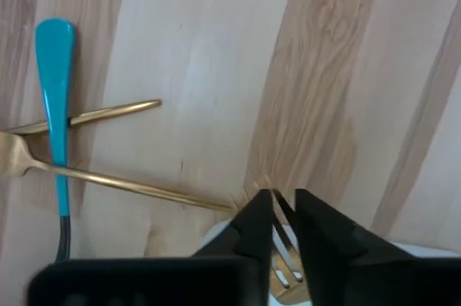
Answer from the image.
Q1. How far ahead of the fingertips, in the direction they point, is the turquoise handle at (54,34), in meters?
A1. 0.064 meters more.

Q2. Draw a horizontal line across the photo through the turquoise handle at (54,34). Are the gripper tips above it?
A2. No.

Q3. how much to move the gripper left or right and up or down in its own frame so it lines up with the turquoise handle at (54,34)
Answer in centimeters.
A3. It's 11.9 centimeters to the left and 6.5 centimeters up.

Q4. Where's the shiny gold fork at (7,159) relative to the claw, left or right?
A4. For the shiny gold fork at (7,159), it's left.

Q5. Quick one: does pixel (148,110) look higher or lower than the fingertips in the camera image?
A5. In the camera image, pixel (148,110) appears higher than the fingertips.

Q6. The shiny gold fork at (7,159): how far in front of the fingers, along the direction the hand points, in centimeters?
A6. Roughly 5.5 centimeters.

